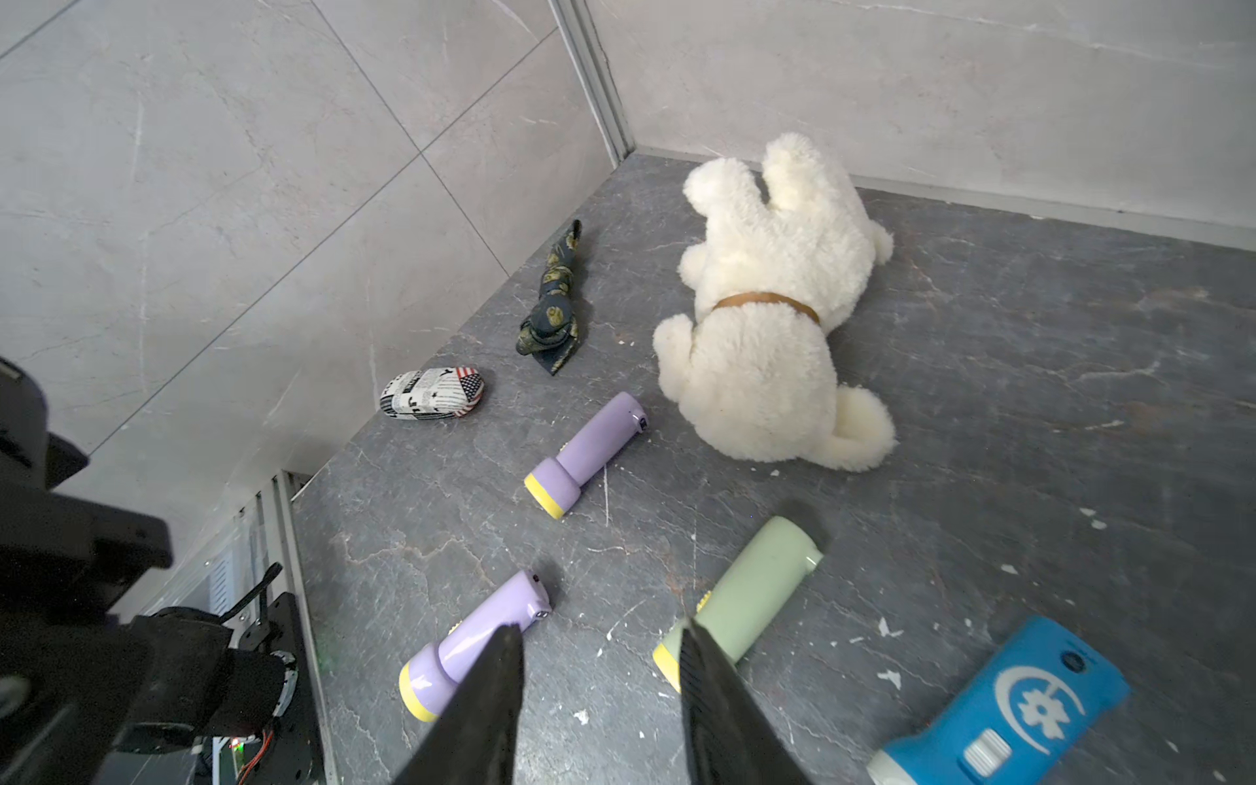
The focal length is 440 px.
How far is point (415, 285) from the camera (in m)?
0.658
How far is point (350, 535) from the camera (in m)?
0.516
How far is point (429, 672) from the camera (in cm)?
33.3
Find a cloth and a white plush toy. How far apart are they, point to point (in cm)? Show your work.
Cloth: at (551, 328), depth ≈ 50.6 cm
White plush toy: at (778, 271), depth ≈ 31.8 cm
Offset in the image plane ≈ 18.8 cm
Depth offset = 50.6 - 31.8 = 18.8 cm
Distance = √(offset in the image plane² + depth offset²) = √(18.8² + 18.8²) = 26.6 cm
